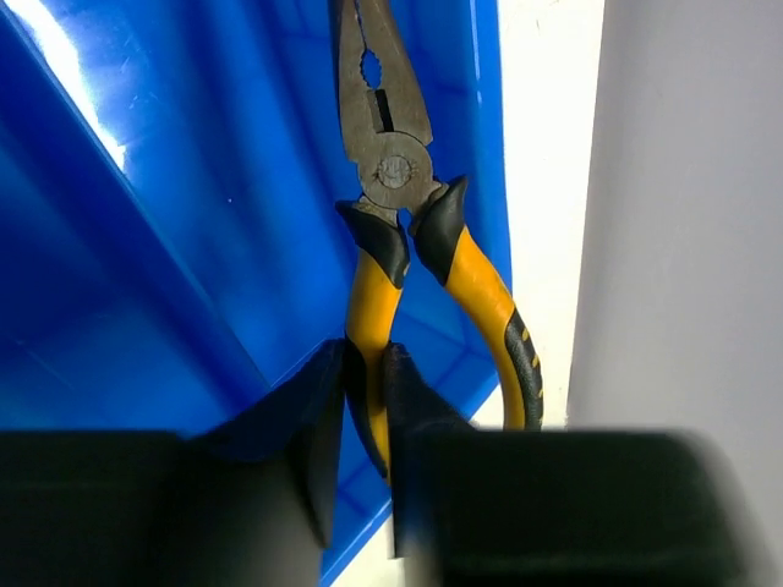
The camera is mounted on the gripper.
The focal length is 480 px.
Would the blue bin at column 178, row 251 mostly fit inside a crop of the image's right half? no
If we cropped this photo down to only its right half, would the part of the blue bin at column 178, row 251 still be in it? no
